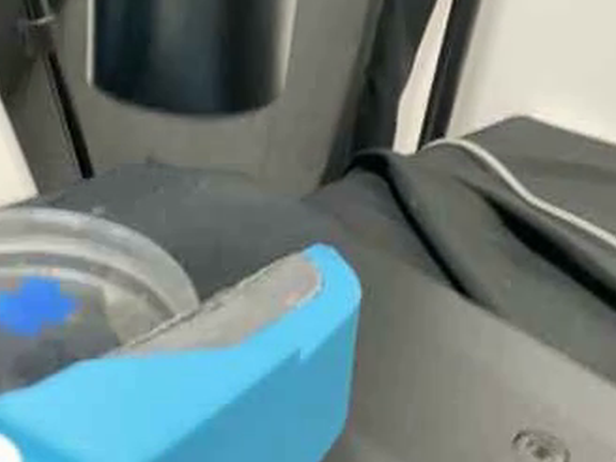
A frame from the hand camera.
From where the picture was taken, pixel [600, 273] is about 0.601 m away.
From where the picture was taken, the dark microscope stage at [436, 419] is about 0.217 m away.
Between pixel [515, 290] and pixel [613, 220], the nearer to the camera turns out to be pixel [515, 290].
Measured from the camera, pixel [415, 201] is 0.667 m away.
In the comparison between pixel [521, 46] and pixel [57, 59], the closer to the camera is pixel [57, 59].
